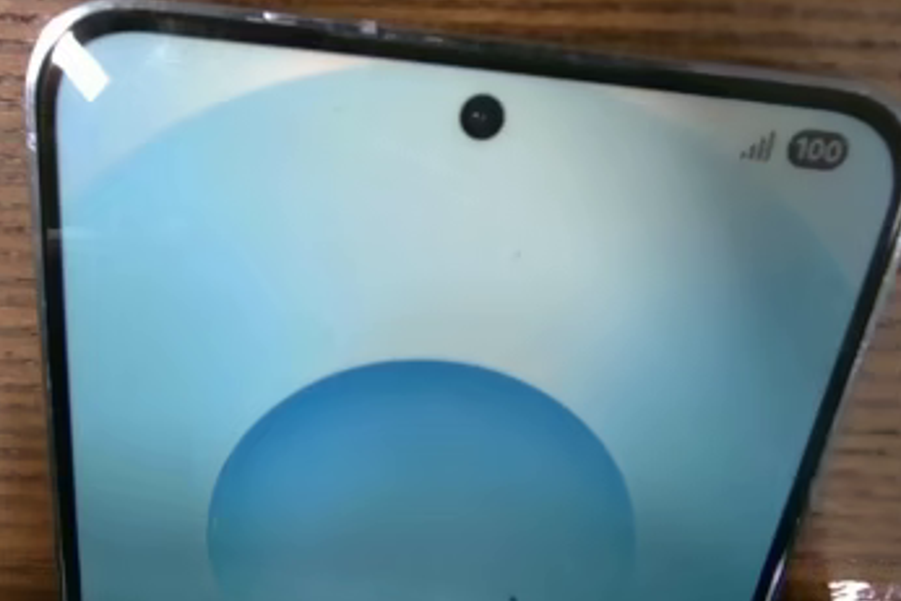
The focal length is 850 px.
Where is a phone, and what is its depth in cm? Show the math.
Position in the image: (467, 279)
Endpoints: (50, 414), (834, 414)
Size in pixels = 834 - 50 = 784 px
Real size ~ 7.1 cm
Depth = focal length * real size / size in pixels = 850 * 7.1 / 784 = 7.7 cm
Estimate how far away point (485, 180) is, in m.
0.067
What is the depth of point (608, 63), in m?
0.066
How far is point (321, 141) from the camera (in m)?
0.066
